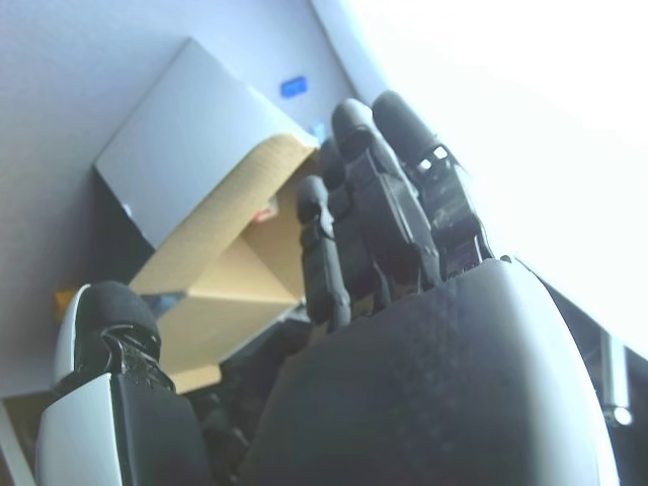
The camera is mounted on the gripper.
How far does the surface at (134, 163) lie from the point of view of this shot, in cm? 27.3
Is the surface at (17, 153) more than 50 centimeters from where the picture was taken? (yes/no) No.
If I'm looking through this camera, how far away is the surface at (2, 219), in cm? 27.1
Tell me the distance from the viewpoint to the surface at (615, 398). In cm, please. 40.0
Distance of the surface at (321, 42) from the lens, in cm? 37.1
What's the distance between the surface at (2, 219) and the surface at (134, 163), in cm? 12.2
